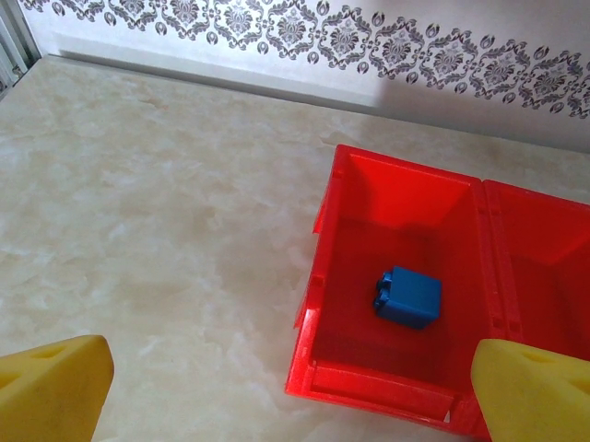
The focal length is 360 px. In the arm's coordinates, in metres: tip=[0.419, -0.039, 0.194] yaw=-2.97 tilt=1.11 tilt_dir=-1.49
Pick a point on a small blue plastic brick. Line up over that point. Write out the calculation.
Small blue plastic brick: pixel (408, 295)
Going straight down, the gripper lands at: (244, 438)
Offset right in the image ≈ 0.113 m
Offset up in the image ≈ 0.092 m
Image right, in the arm's axes = (cos(yaw), sin(yaw)) = (cos(-2.97), sin(-2.97)) = (-0.985, -0.171)
Image up, in the arm's axes = (-sin(yaw), cos(yaw)) = (0.171, -0.985)
Move = offset right × image right + offset up × image up = 0.113 × (-0.985, -0.171) + 0.092 × (0.171, -0.985) = (-0.096, -0.110) m
Goal = tip + move = (0.419, -0.039) + (-0.096, -0.110) = (0.323, -0.149) m
Length of the move = √((-0.096)² + (-0.110)²) = 0.146 m
Lined up before moving (within 0.02 m)? 0.146 ≥ 0.02, so no
